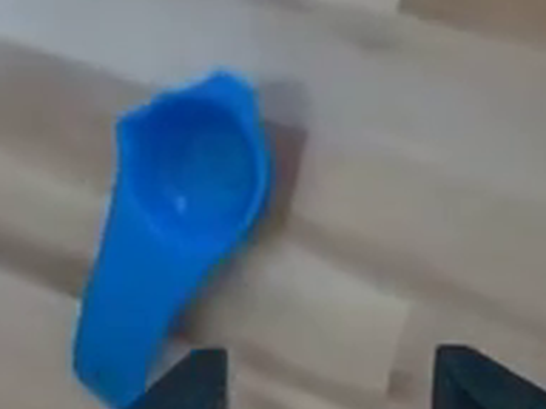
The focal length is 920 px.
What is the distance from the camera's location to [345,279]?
312mm

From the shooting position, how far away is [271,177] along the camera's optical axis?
0.299 m

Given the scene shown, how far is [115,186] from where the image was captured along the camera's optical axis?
0.318 m

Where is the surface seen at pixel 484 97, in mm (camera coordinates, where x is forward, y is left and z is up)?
(290, -66, 33)

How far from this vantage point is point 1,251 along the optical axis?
1.203 ft

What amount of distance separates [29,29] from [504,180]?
187 millimetres

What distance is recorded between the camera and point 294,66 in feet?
1.027

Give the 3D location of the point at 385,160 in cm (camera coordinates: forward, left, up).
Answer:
(30.3, -3.7, 1.4)

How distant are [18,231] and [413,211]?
0.159 metres

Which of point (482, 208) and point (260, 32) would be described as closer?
point (482, 208)

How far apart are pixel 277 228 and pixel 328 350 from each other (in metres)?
0.045

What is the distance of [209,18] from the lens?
12.75 inches

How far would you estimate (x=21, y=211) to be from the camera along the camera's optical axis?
0.361 meters

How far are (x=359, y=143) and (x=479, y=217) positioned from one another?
46 millimetres

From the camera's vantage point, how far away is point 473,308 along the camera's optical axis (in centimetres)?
29.6

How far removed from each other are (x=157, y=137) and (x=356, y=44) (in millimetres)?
74

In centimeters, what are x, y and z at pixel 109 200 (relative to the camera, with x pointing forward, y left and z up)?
(34.5, 6.1, 0.1)

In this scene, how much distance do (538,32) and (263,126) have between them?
9.5 centimetres

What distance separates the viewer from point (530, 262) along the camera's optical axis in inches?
11.35
